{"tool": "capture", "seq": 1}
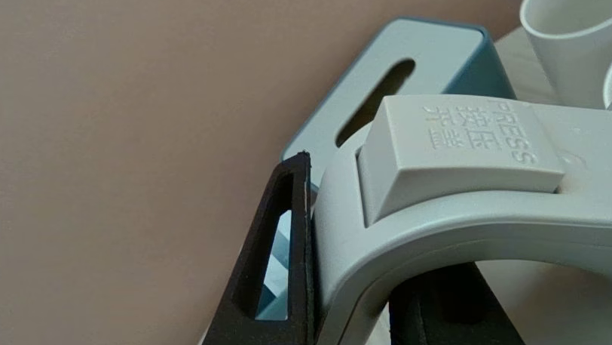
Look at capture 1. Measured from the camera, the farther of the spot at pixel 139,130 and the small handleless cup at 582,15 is the spot at pixel 139,130.
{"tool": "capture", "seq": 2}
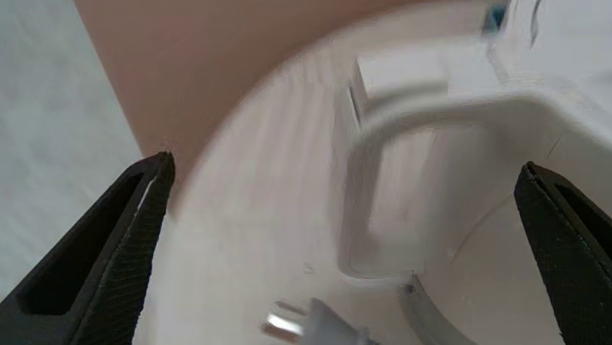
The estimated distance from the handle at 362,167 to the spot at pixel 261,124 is 22 cm.
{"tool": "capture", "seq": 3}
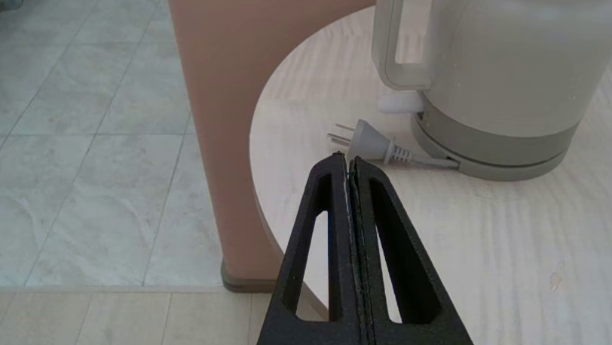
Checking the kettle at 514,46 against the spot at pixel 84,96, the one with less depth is the kettle at 514,46.
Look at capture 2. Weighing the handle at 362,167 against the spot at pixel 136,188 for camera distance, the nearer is the spot at pixel 136,188.
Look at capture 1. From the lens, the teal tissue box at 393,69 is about 43 cm away.
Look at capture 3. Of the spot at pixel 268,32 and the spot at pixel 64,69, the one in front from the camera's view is the spot at pixel 268,32.
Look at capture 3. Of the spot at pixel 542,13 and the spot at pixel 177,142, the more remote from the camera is the spot at pixel 177,142.
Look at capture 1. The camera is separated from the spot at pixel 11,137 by 38 cm.
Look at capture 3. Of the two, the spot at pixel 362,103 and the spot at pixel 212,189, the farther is the spot at pixel 212,189.
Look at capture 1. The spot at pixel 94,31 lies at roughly 37 cm from the camera.
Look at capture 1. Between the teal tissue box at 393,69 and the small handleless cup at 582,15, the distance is 14 cm.
